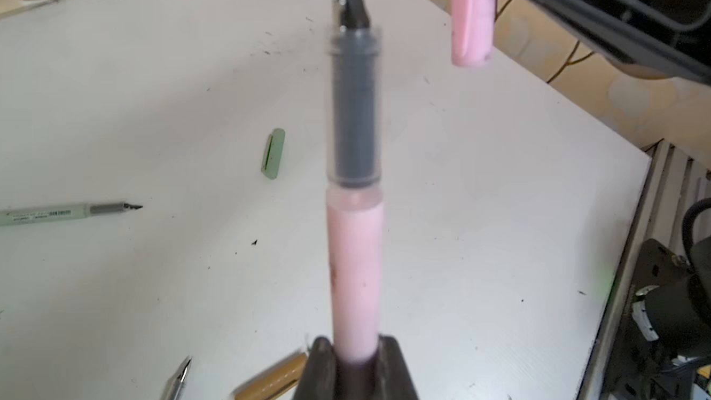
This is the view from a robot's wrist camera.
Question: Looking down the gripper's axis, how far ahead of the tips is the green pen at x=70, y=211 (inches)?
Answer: Approximately 7.5 in.

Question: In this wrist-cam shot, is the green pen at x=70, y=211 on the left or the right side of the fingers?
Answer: Left.

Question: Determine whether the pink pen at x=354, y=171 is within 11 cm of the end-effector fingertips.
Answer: Yep.

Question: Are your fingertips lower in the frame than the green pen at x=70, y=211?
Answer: Yep.

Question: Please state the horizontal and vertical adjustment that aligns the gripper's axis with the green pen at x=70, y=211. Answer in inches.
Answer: 9.7 in left; 3.6 in down.

